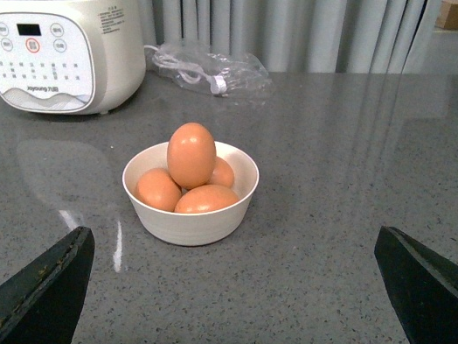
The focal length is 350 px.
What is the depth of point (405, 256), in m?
0.087
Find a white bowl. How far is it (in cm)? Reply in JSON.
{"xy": [173, 228], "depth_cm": 27.5}
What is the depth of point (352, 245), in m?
0.294
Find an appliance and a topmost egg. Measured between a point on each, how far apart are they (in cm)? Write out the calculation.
Appliance: at (60, 31), depth ≈ 42.9 cm
Topmost egg: at (192, 151), depth ≈ 28.8 cm
Difference across the image ≈ 22.6 cm
Depth difference = 42.9 − 28.8 = 14.1 cm
Straight-line distance = √(difference across the image² + depth difference²) = √(22.6² + 14.1²) = 26.6 cm
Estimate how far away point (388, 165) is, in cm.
40.3
